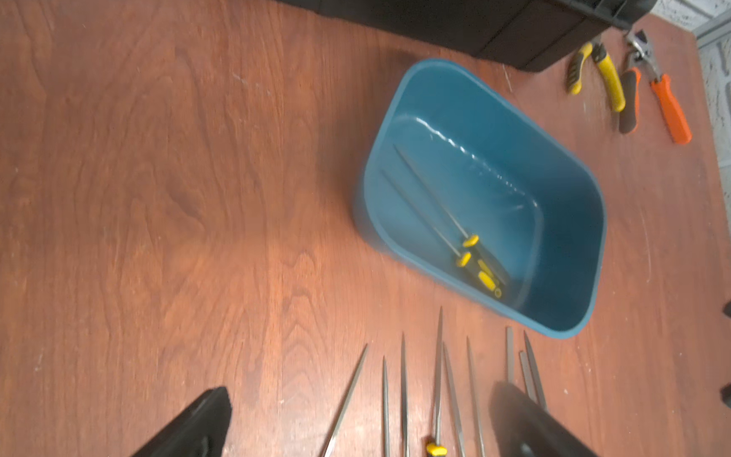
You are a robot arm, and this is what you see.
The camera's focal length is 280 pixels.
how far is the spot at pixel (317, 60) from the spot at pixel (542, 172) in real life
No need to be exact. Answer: Close to 10 in.
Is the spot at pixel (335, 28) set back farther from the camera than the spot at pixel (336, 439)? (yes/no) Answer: Yes
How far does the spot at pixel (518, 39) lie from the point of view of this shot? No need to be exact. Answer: Close to 12 in.
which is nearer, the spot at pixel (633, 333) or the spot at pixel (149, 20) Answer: It looks like the spot at pixel (149, 20) is nearer.
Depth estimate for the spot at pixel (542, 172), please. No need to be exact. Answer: The spot at pixel (542, 172) sits about 12 in away.
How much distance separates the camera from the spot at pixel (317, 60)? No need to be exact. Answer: Depth: 11 in.
